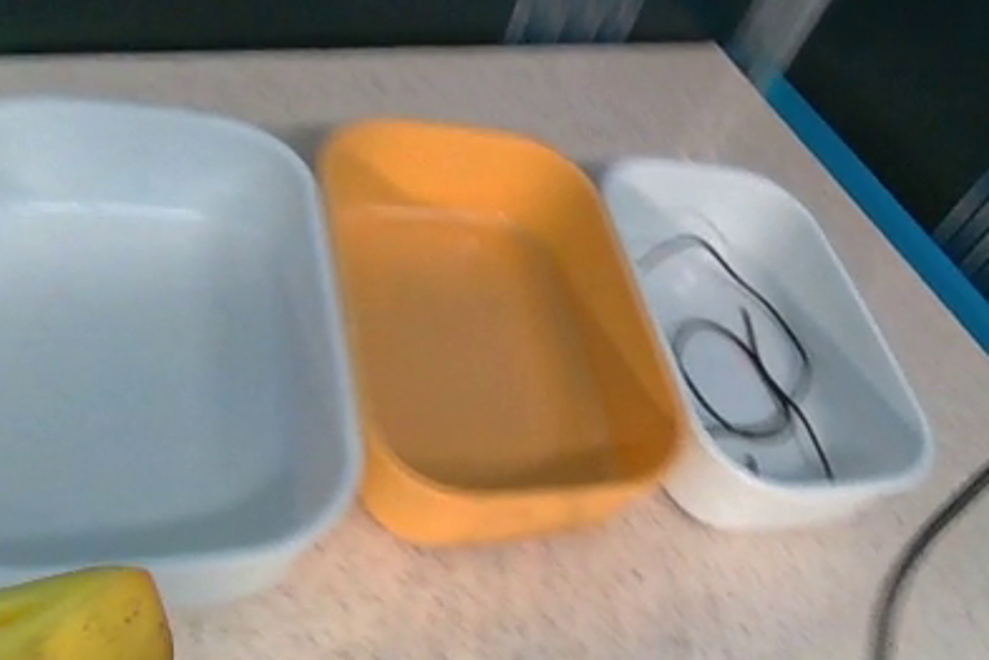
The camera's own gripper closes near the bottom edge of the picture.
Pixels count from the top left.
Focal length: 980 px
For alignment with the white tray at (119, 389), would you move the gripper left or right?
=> Left!
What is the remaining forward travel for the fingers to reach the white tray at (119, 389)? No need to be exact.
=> Roughly 297 millimeters.
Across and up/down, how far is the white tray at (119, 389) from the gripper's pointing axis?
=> Left: 242 millimeters and down: 177 millimeters.
